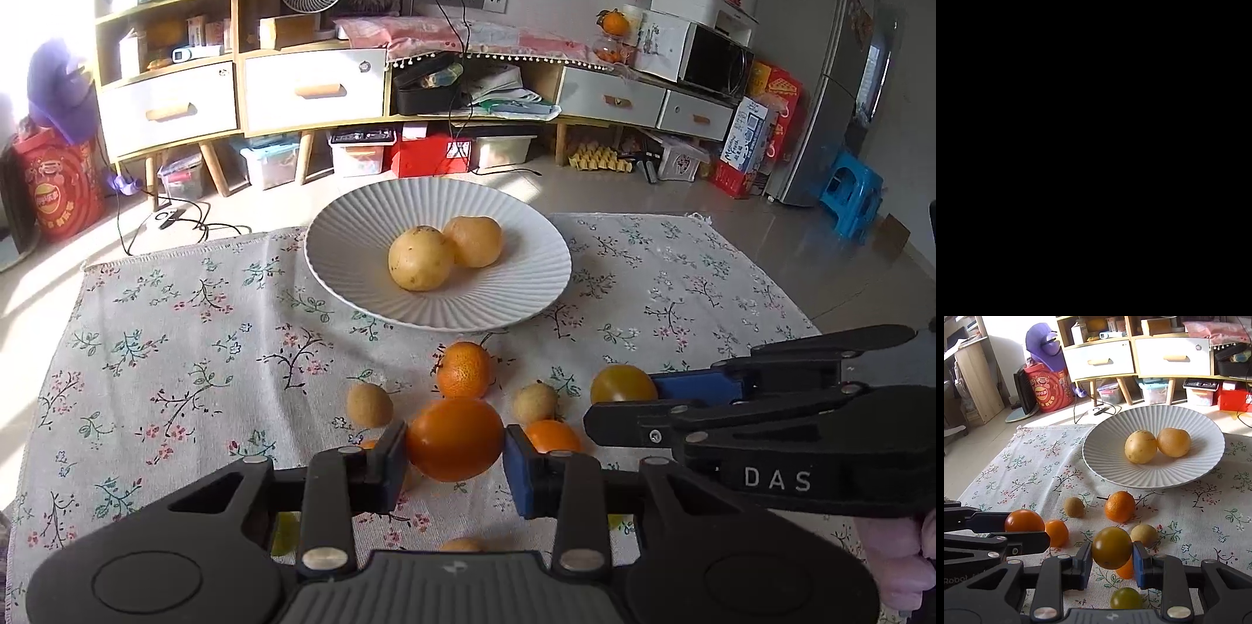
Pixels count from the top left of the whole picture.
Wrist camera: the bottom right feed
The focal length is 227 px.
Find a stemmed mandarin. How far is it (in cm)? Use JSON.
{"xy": [1120, 505], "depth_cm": 25.4}
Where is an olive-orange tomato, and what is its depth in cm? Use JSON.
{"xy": [1111, 547], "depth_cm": 13.1}
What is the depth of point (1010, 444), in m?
0.471
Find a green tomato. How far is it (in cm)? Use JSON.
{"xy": [1126, 597], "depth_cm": 18.4}
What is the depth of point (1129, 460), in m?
0.335
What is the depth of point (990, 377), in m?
1.536
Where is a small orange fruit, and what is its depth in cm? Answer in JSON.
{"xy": [1055, 532], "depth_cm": 25.2}
